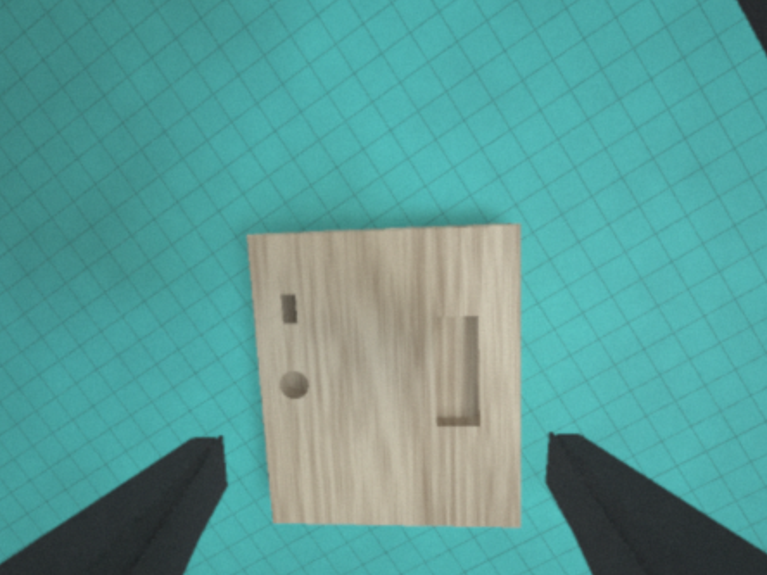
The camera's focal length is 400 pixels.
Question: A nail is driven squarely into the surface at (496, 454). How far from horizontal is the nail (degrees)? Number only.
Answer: 90

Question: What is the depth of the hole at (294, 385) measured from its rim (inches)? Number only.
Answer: 0.3

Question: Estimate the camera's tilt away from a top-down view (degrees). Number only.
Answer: 11

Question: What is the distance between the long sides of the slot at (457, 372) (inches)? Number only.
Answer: 0.6

